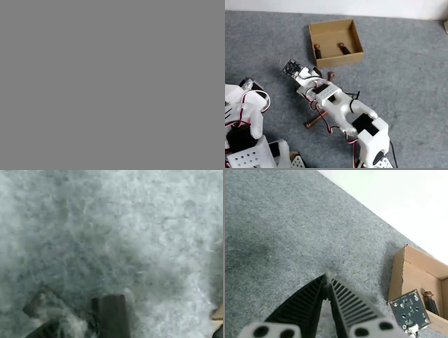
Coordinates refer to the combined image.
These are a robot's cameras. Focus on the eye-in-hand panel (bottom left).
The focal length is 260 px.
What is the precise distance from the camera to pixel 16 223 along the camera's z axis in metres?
0.137

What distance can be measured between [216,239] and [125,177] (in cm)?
6.9

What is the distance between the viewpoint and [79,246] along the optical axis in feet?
0.469

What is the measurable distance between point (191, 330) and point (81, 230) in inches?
3.32

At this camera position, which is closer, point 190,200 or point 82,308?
point 82,308

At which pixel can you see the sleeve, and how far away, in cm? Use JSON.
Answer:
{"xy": [112, 329], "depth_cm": 12.2}

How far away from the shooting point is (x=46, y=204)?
14.4cm

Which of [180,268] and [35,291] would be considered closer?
[35,291]

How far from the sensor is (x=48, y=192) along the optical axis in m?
0.147

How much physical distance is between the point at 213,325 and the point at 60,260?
9.6cm

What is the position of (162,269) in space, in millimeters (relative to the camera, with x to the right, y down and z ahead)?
(30, 9, 152)

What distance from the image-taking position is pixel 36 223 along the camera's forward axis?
0.459ft

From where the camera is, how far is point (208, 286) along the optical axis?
0.515 ft

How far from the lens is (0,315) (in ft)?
0.404

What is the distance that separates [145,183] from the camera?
6.48 inches

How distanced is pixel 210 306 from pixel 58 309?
0.089 m

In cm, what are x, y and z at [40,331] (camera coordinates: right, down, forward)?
(-2.9, 3.2, 10.2)

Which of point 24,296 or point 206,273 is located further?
point 206,273
